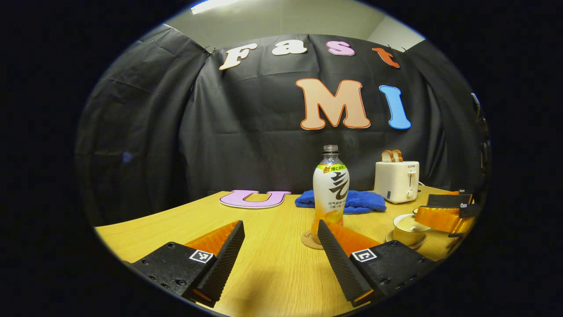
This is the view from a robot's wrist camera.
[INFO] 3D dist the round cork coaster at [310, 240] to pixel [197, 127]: 36.3 inches
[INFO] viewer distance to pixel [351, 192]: 19.3 inches
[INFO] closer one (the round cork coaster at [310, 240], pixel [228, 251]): pixel [228, 251]
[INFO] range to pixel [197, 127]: 30.4 inches
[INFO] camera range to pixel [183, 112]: 28.9 inches
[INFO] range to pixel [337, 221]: 9.2 inches
